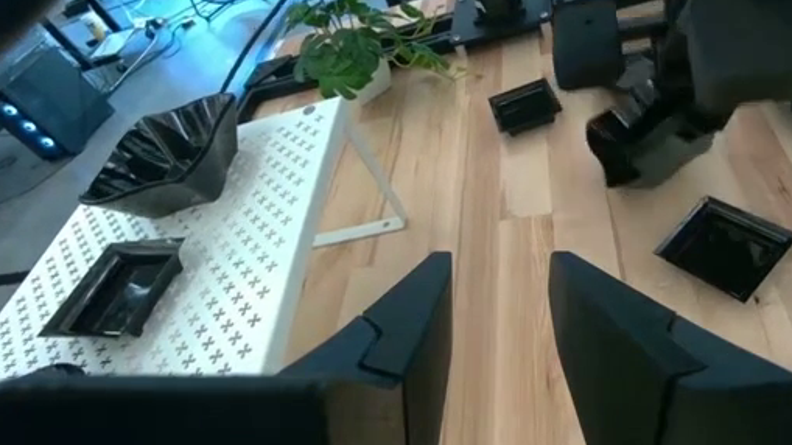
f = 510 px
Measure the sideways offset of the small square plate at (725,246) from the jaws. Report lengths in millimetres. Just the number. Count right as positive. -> +165
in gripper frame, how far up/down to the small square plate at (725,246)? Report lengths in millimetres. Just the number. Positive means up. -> -91
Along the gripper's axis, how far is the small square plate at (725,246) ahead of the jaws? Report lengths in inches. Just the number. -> 7.9
